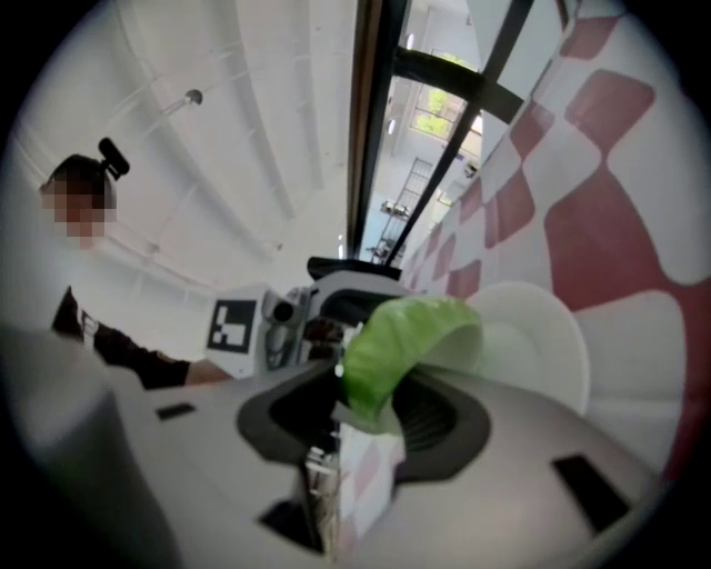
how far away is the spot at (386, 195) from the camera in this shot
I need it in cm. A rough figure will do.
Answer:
539 cm
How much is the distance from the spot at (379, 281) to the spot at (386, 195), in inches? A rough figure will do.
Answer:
240 in
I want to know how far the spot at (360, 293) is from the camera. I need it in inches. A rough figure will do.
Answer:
6 in
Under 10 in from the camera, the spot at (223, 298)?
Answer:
yes
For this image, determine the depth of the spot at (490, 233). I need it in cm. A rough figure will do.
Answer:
15 cm
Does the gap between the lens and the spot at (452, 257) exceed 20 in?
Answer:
no
